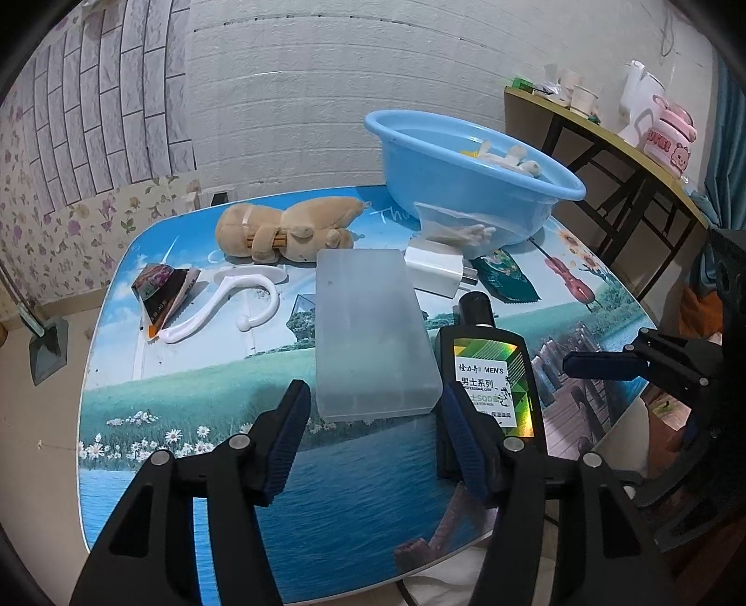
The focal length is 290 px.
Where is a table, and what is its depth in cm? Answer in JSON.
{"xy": [186, 396], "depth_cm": 13.7}
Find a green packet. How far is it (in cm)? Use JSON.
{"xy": [506, 275], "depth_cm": 23.4}
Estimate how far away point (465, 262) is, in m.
0.247
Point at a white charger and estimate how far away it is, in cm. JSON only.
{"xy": [433, 275], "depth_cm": 20.2}
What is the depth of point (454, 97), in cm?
62.5
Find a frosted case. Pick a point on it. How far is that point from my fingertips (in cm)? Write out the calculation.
Where the fingertips would meet: at (374, 385), depth: about 13.1 cm
Frosted case: at (368, 326), depth: about 15.0 cm
Ahead = object depth - fingertip depth = 15.0 - 13.1 = 1.9 cm
Right of the fingertips: about -0.3 cm
Down from the fingertips: about -2.7 cm
Distance = sqrt(ahead^2 + right^2 + down^2) = sqrt(1.9^2 + (-0.3)^2 + (-2.7)^2) = 3.3 cm
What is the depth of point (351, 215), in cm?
21.0
